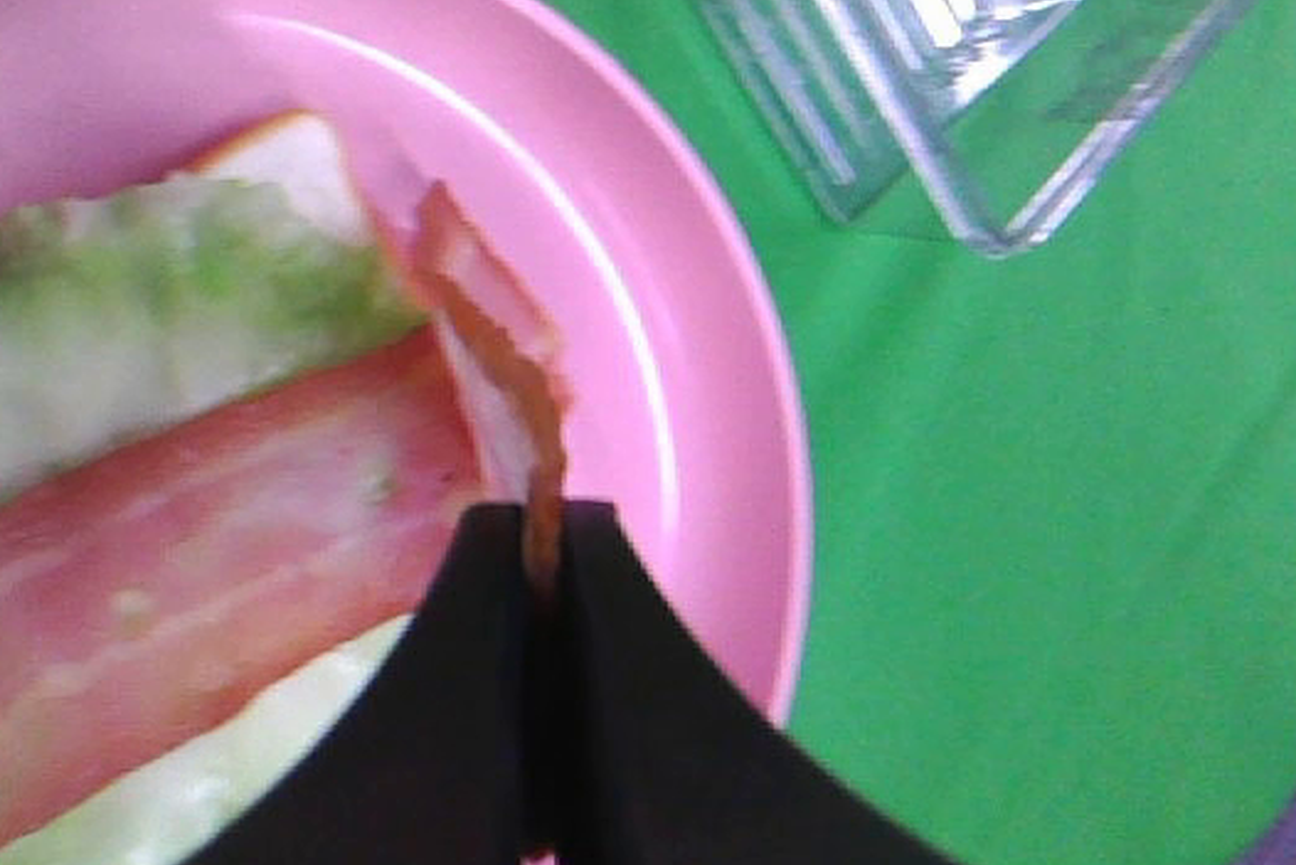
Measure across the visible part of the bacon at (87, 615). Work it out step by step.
Physical span ≈ 4.4 cm
Endpoints: (34, 490), (148, 758)
Span in the image = √((148 - 34)² + (758 - 490)²) = 291 px
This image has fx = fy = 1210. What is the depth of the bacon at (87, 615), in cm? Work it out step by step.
Depth = focal length × physical span / span in the image = 1210 × 4.4 / 291 = 18.3 cm
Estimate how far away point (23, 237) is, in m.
0.182
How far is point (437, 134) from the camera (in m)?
0.228
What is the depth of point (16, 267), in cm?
18.0
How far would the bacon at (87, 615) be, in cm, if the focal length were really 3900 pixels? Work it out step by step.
Depth = focal length × physical span / span in the image = 3900 × 4.4 / 291 = 59.0 cm
